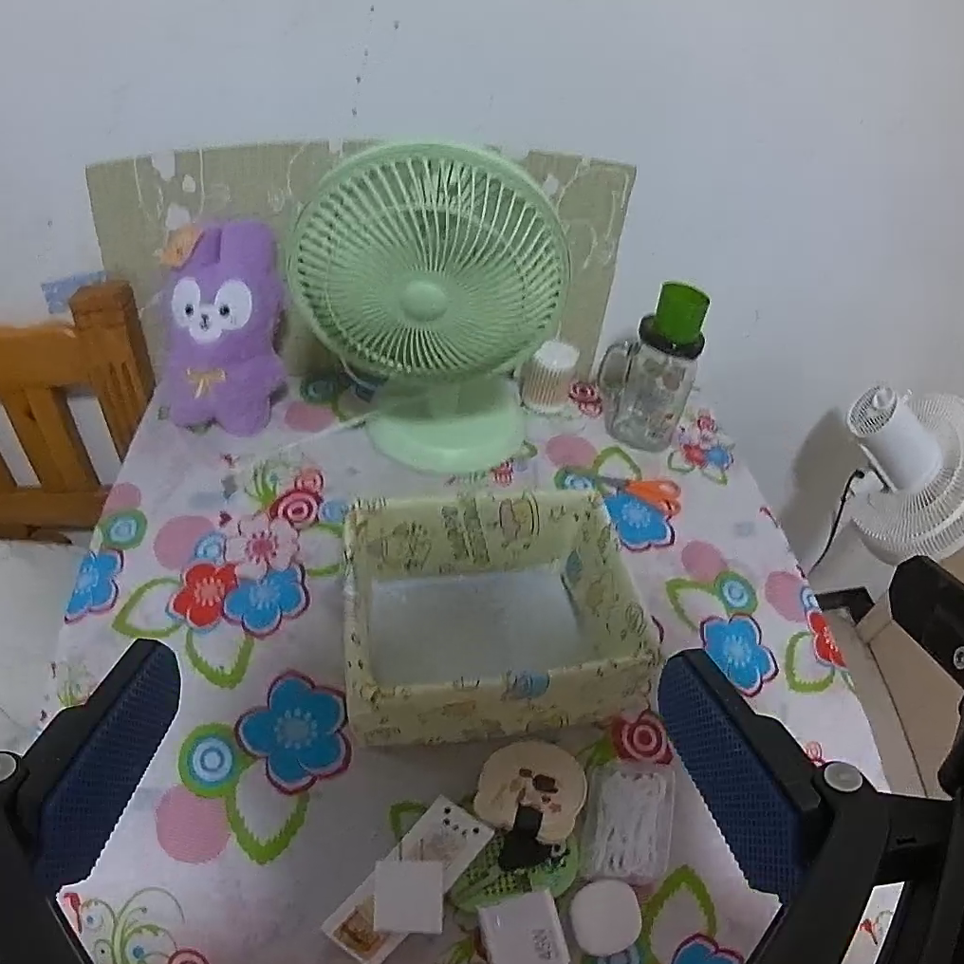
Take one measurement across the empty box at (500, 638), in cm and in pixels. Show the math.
Real size ≈ 18.0 cm
Edges: (485, 487), (510, 736)
Size in pixels = √((510 − 485)² + (736 − 487)²) = 250 px
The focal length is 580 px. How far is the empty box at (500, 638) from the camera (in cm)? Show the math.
Depth = focal length × real size ÷ size in pixels = 580 × 18.0 ÷ 250 = 41.8 cm
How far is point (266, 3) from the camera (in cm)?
39.9
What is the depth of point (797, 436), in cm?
82.7
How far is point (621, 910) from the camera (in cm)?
28.1
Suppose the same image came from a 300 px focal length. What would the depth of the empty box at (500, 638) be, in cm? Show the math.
Depth = focal length × real size ÷ size in pixels = 300 × 18.0 ÷ 250 = 21.6 cm
